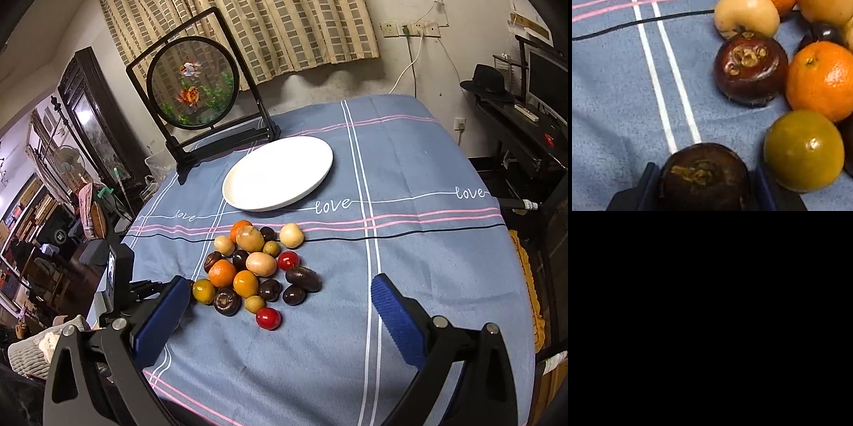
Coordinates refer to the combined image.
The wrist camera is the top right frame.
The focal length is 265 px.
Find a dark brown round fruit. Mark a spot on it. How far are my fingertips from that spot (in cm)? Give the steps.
Where the fingertips would meet: pixel (705, 171), depth: about 13.1 cm
Dark brown round fruit: pixel (703, 188), depth: about 10.3 cm
Forward = object depth - fingertip depth = 10.3 - 13.1 = -2.8 cm
Right of the fingertips: about -0.1 cm
Down from the fingertips: about 0.0 cm
Straight-line distance = sqrt(forward^2 + right^2 + down^2) = sqrt((-2.8)^2 + (-0.1)^2 + 0.0^2) = 2.8 cm
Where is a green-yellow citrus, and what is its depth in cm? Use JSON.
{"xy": [803, 150], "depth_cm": 10.9}
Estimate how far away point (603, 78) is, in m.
0.148
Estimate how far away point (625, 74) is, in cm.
15.2
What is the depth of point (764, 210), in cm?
9.6
